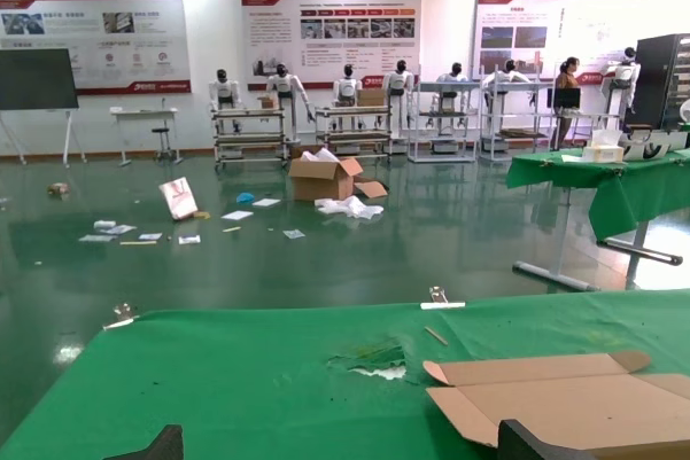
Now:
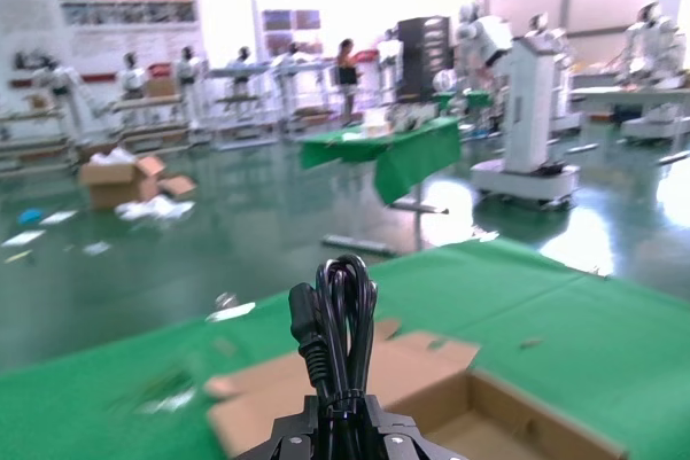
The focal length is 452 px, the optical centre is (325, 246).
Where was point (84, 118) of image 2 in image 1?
[300, 120]
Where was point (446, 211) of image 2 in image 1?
[674, 260]
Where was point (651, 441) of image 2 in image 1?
out of view
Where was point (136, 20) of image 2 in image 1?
[359, 35]
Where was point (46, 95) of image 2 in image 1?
[274, 98]
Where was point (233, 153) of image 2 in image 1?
[427, 166]
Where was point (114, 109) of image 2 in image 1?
[326, 114]
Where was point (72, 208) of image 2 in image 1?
[277, 197]
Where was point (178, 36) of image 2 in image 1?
[395, 50]
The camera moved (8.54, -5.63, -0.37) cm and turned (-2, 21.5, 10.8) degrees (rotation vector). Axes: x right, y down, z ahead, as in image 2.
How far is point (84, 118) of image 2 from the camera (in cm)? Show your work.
Same point in image 1: (300, 120)
Lens distortion: small
Without the rotation = (300, 120) rotated by (2, -21.5, -10.8) degrees = (88, 113)
Shift in y = 113 − 118 = -5 px, too small to triangulate
Depth ≈ 664.9 cm
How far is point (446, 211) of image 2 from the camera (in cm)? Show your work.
Same point in image 1: (674, 260)
Lens distortion: small
Without the rotation = (674, 260) rotated by (2, -21.5, -10.8) degrees = (453, 203)
Shift in y = 203 − 211 = -8 px, too small to triangulate
Depth ≈ 346.1 cm
